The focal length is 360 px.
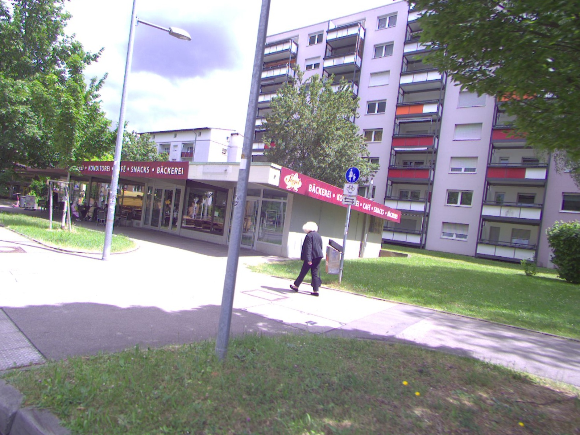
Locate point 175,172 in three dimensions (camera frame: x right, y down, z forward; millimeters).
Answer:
(-5066, -1926, 15601)

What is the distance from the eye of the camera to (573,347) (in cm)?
591

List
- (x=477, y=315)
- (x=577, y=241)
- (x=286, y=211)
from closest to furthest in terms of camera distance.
(x=477, y=315) → (x=286, y=211) → (x=577, y=241)

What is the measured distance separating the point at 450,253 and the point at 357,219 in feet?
44.7

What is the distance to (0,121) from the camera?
18.9 m

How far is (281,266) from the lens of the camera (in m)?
11.7

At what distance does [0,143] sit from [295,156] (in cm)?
1970

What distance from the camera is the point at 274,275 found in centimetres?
1034

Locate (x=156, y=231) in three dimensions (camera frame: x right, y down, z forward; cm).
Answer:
(-775, 81, 2036)

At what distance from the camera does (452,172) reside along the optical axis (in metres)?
32.2

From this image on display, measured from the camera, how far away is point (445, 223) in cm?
3217

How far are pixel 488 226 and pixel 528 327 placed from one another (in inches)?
1019

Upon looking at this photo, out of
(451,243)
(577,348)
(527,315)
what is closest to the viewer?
(577,348)

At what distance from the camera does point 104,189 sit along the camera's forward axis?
35458 mm

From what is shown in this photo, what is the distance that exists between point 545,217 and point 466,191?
19.7 feet

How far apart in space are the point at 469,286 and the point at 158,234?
14.9 meters

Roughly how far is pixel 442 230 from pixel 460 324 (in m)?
27.5

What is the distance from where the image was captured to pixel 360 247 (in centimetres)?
2155

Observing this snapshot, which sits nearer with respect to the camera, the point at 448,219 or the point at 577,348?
the point at 577,348

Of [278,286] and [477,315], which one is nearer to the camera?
[477,315]

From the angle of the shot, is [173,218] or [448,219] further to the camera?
[448,219]

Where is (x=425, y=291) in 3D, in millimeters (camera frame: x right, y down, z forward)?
(3506, 1870, 9504)

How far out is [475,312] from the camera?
7.75m
